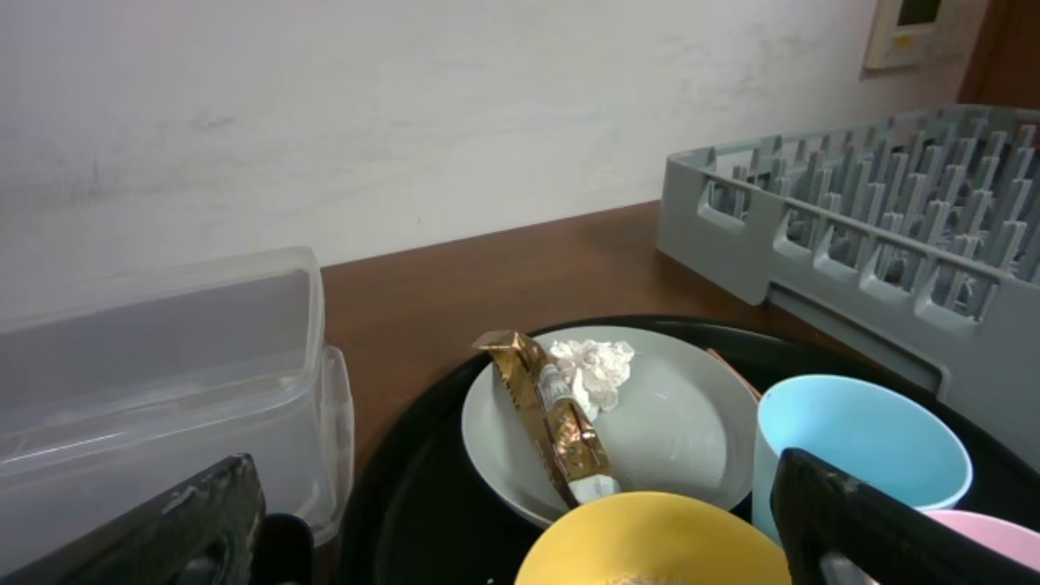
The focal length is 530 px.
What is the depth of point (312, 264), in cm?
36.3
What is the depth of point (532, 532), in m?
0.28
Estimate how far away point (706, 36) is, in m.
0.66
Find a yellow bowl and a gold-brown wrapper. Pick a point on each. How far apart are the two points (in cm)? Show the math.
Yellow bowl: pixel (644, 537), depth ≈ 23.3 cm
Gold-brown wrapper: pixel (561, 431), depth ≈ 30.4 cm
Offset in the image plane ≈ 4.3 cm
Depth offset = 30.4 - 23.3 = 7.1 cm
Total distance = √(offset in the image plane² + depth offset²) = √(4.3² + 7.1²) = 8.3 cm
